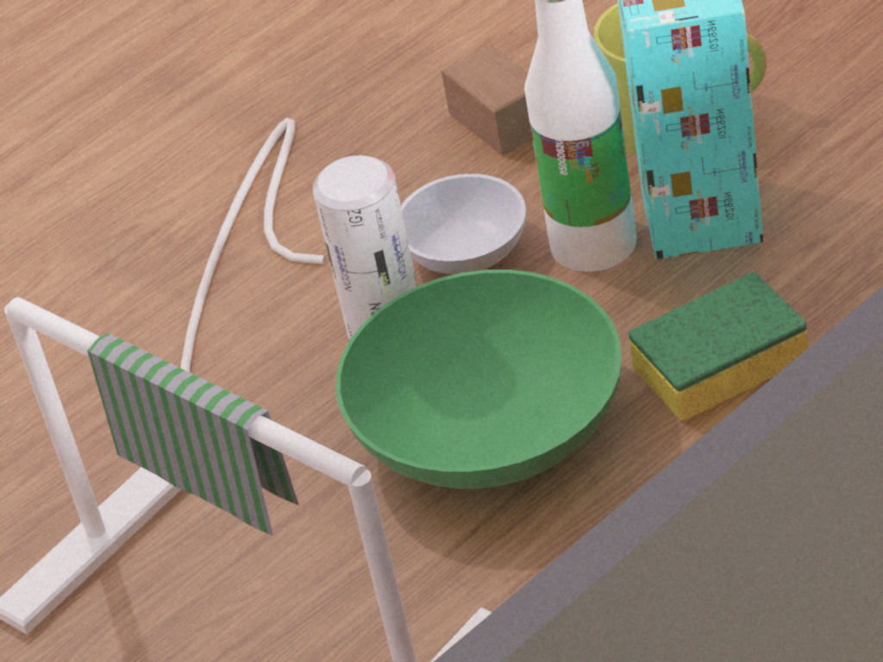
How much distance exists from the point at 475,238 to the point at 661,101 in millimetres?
194

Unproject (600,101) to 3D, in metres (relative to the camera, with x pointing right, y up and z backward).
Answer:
(0.102, 0.148, -1.615)

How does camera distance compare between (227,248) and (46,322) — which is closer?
(46,322)

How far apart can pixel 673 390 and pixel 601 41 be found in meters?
0.32

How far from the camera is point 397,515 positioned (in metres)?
1.57

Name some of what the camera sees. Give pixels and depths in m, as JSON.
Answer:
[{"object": "can", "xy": [363, 235], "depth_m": 1.602}, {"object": "block", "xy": [490, 98], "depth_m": 1.793}]

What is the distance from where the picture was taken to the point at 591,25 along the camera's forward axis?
6.266 ft

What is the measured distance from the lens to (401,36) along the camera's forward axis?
1.94 meters

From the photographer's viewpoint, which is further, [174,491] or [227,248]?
[227,248]

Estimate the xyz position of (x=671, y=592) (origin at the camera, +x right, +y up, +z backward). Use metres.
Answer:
(0.091, -0.104, -0.998)

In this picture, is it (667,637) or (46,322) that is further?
(46,322)

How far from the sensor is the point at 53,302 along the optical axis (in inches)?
69.54

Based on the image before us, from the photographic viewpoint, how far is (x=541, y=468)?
1.53m

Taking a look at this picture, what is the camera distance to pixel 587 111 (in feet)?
5.30

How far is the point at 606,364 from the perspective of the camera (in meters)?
1.59

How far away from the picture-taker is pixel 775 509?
3.372 feet

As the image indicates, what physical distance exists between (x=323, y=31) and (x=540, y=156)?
359 mm

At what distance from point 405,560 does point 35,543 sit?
243 mm
